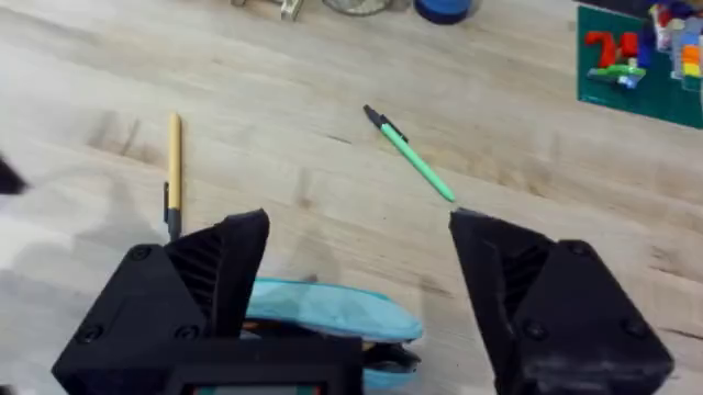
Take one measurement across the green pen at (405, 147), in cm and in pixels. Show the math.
Physical span ≈ 14.6 cm
Edges: (366, 105), (454, 200)
Span in the image = √((454 - 366)² + (200 - 105)²) = 129 px
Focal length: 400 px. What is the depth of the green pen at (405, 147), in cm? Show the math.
Distance from the camera = focal length × physical span / span in the image = 400 × 14.6 / 129 = 45.3 cm
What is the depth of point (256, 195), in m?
0.413
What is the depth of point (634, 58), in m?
0.495
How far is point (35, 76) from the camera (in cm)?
44.5
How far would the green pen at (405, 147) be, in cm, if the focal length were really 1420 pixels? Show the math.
Distance from the camera = focal length × physical span / span in the image = 1420 × 14.6 / 129 = 160.7 cm
